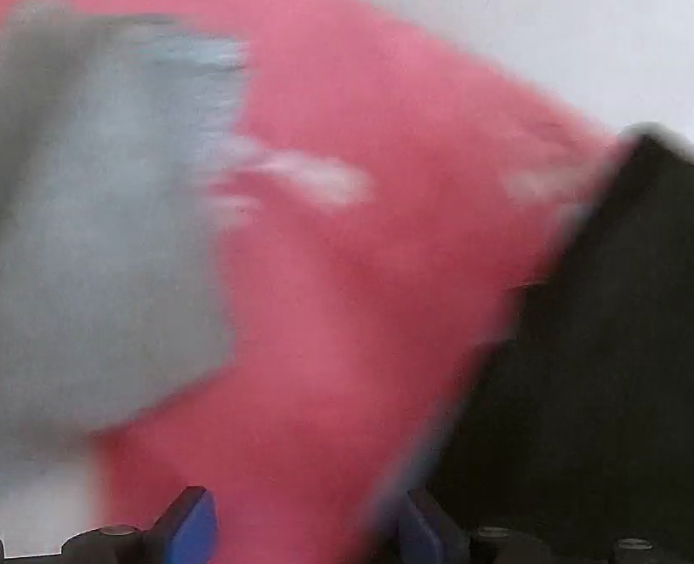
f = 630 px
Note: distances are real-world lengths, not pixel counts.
Between the spot at (662, 372) and the spot at (162, 440), the distance is 142 millimeters.
The spot at (428, 369) is at a depth of 181 millimeters.
Comparing how far the spot at (444, 497) and the spot at (426, 386) are from the camera, the farther is the spot at (426, 386).
The depth of the spot at (105, 243) is 142 millimeters.
Relative to the camera, the spot at (162, 440) sits at a depth of 152 millimeters.
The camera is separated from the spot at (338, 430) by 164 millimeters.
From where the picture was taken, the spot at (662, 372) is about 170 millimeters away.
